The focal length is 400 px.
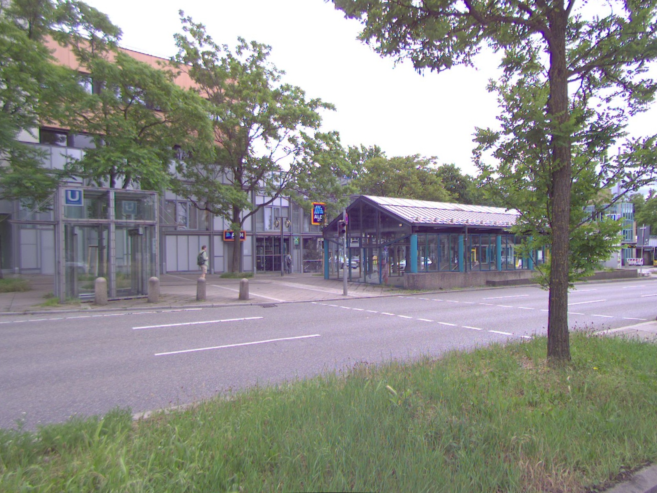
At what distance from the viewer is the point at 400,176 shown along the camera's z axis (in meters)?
30.8

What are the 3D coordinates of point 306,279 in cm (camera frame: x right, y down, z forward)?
(-115, 174, 2180)

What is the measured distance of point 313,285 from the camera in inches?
742

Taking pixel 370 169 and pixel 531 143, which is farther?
pixel 370 169

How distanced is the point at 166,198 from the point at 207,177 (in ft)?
16.0

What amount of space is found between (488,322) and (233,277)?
1681 cm

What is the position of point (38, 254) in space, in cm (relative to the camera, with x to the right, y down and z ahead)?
(-1682, 44, 2378)

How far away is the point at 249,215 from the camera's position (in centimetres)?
3146

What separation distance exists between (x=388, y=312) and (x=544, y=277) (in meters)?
6.20

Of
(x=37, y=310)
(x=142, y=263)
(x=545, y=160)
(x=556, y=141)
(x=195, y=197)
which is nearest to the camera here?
(x=556, y=141)

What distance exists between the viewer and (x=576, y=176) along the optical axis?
4709mm

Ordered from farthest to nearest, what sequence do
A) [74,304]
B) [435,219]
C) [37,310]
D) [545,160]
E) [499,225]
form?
[435,219] > [74,304] > [37,310] > [499,225] > [545,160]

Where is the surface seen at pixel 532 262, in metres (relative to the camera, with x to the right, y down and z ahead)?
(2.36, 0.18, 4.62)

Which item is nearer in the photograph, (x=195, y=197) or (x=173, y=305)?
(x=173, y=305)

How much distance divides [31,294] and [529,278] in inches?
600

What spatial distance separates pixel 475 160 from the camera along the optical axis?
499 cm

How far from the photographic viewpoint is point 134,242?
14361 millimetres

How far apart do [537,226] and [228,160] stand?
72.6ft

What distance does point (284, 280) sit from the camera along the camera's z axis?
2142cm

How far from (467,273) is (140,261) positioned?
15.4m

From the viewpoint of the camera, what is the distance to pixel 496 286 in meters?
19.2

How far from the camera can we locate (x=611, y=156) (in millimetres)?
4847

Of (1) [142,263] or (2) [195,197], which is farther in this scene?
(2) [195,197]
